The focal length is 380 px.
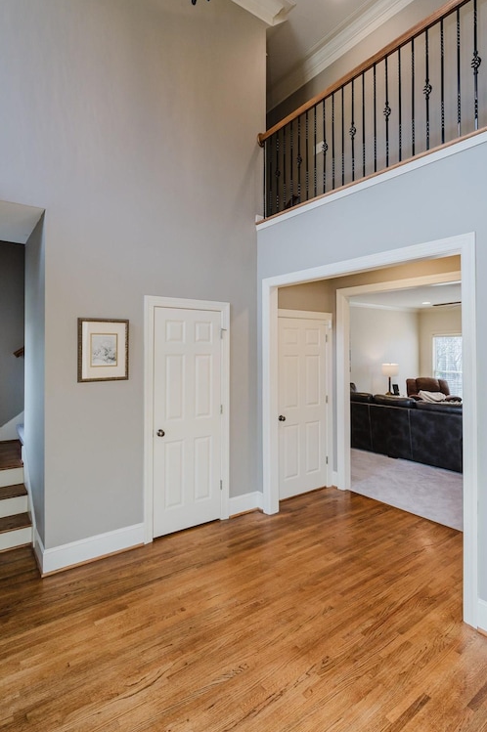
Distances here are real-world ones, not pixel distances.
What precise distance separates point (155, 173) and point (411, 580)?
12.5 ft

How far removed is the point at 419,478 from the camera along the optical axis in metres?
5.07

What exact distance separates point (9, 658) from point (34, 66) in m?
3.80

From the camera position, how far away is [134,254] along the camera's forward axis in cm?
314

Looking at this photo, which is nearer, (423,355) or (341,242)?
(341,242)

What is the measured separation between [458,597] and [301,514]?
155 centimetres

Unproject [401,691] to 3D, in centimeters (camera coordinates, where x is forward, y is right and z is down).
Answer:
(191, 76, 158)

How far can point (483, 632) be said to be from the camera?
91.1 inches

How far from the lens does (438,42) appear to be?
3659 mm

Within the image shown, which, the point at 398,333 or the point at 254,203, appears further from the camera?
the point at 398,333

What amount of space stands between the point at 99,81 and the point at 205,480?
351cm

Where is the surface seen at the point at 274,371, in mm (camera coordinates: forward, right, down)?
(3930, 309, 55)

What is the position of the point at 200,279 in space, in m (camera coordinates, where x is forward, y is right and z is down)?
(3.55, -0.41, -0.82)

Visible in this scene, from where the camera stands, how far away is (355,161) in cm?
444

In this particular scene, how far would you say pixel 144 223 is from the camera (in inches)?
125

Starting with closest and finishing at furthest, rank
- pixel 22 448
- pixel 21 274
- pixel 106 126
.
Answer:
pixel 106 126 < pixel 22 448 < pixel 21 274

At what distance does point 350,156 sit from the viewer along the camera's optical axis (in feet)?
14.7

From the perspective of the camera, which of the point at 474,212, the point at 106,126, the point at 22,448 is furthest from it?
the point at 22,448

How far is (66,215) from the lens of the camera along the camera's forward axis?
280cm

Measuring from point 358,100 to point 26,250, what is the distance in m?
4.06

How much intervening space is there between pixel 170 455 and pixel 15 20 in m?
3.48

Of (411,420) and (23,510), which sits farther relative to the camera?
(411,420)

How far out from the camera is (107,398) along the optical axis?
302 cm
